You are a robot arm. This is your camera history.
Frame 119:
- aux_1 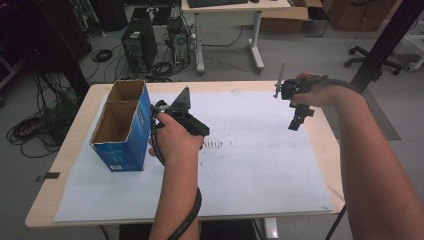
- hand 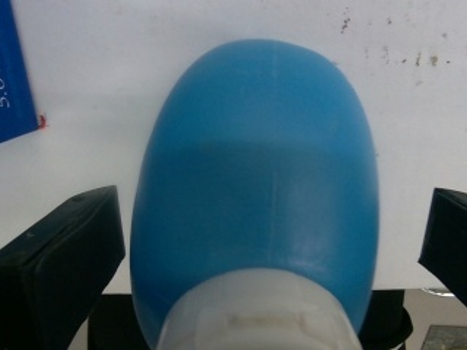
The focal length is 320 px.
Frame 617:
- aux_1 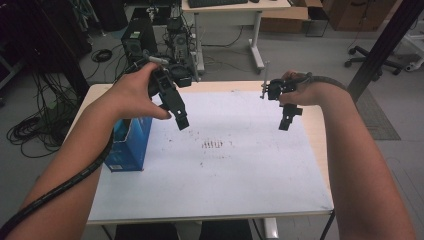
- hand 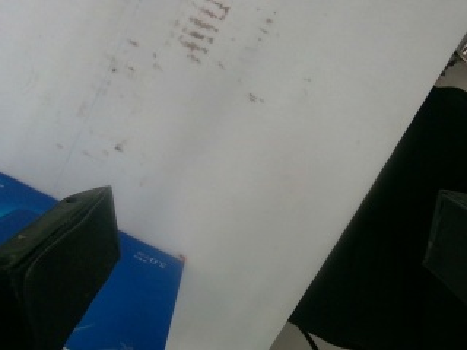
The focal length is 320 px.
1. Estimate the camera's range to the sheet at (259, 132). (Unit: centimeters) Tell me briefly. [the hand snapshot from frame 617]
The camera is 32.9 centimetres from the sheet at (259, 132).
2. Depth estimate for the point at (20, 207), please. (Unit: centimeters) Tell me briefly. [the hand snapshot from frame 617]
Looks like 28.1 centimetres.
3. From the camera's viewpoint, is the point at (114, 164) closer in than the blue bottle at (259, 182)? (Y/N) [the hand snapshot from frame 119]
N
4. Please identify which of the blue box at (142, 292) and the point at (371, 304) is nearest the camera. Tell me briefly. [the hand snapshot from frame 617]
Should be the blue box at (142, 292).
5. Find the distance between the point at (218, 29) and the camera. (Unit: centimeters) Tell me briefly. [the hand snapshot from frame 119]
The camera is 19.5 centimetres from the point at (218, 29).
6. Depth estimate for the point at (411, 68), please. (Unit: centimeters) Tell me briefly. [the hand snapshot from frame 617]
It's roughly 32.6 centimetres from the lens.
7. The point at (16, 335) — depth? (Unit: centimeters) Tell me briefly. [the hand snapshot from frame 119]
Depth: 6.1 centimetres.
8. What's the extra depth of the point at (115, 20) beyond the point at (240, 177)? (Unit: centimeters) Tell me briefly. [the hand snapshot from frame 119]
Roughly 12.2 centimetres.
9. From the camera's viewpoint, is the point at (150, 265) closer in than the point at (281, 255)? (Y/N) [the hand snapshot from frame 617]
Y
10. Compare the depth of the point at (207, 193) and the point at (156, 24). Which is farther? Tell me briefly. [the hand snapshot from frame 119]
I think the point at (156, 24).
